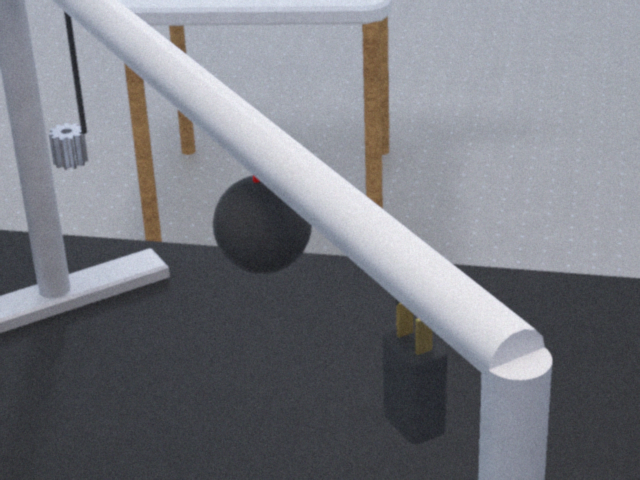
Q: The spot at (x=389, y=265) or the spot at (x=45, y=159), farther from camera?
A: The spot at (x=45, y=159)
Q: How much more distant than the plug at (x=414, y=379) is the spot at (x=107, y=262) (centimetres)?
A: 48.9 cm
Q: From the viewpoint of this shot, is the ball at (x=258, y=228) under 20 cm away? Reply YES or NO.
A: NO
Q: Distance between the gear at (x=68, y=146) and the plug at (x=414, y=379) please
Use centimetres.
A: 35.0 cm
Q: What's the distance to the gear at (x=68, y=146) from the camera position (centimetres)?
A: 78.0 cm
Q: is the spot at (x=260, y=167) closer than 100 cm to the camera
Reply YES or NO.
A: YES
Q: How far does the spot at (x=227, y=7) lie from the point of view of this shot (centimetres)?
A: 211.0 cm
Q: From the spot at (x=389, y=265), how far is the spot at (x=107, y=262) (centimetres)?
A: 53.8 cm
